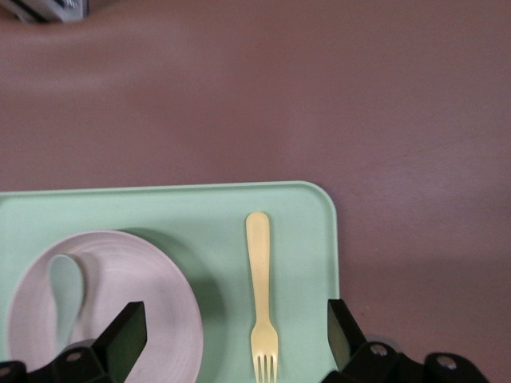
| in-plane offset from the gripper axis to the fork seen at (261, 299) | right 2 centimeters, then down 6 centimeters |
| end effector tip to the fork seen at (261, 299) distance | 14 centimeters |
